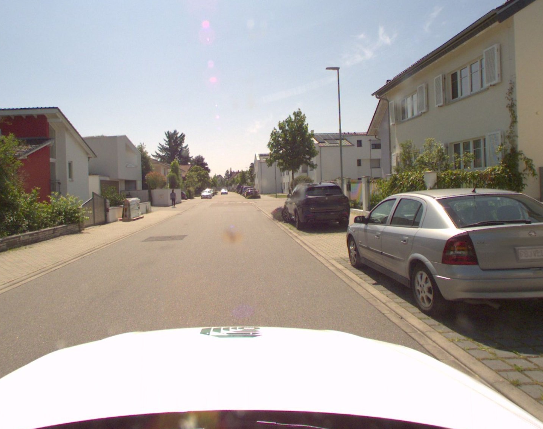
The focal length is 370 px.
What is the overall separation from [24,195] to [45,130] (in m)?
9.85

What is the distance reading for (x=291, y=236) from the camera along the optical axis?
12.2 meters

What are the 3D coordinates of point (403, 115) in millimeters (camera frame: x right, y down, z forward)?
(6955, -5330, 20536)

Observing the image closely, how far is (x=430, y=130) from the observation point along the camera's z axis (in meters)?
17.7

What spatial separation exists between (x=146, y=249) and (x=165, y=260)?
6.39 feet

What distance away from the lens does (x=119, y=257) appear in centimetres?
871

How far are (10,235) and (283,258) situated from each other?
843cm

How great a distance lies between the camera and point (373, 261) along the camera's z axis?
20.8ft

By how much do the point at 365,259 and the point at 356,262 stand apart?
0.48m

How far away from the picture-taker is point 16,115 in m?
18.9

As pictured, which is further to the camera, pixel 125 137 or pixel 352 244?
pixel 125 137

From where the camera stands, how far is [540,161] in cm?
1281

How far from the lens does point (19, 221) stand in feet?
35.9

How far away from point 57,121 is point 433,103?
1991 centimetres

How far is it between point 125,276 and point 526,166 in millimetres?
12599

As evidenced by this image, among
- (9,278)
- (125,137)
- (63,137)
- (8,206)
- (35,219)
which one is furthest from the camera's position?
(125,137)

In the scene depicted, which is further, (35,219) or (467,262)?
(35,219)

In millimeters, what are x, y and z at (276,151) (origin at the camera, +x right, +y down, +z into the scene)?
(161, -3159, 18487)

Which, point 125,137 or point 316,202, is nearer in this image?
point 316,202

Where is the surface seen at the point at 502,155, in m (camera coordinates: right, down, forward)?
(7.58, -2.00, 13.26)

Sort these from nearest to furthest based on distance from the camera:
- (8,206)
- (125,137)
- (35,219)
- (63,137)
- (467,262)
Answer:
(467,262) < (8,206) < (35,219) < (63,137) < (125,137)

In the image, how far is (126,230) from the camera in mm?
14977

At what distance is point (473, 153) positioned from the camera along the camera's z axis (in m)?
15.1
